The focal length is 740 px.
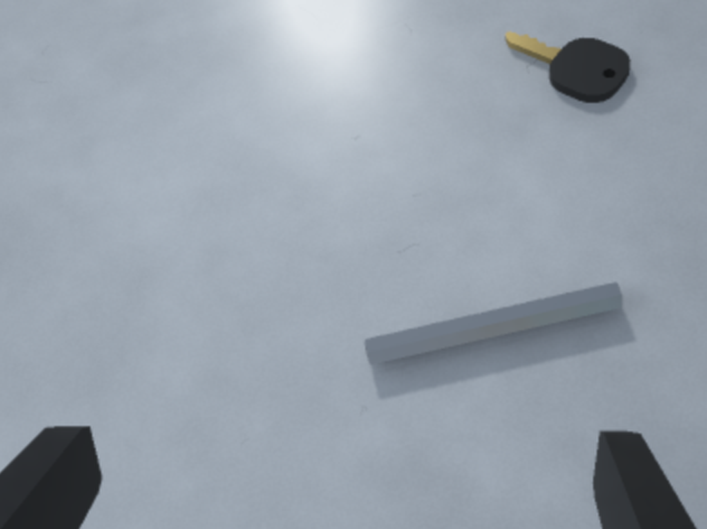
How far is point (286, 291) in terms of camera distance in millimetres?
217

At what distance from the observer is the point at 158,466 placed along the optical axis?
196 mm

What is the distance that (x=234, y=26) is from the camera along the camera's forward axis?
0.283 metres

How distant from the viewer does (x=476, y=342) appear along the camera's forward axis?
19.6 cm

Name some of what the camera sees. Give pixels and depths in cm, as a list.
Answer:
- key [579, 65]: 23.7 cm

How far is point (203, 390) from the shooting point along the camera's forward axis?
20.5 cm

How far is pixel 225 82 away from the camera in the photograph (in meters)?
0.268

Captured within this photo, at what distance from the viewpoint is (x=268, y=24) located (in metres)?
0.280

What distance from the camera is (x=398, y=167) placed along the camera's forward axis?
23.3cm
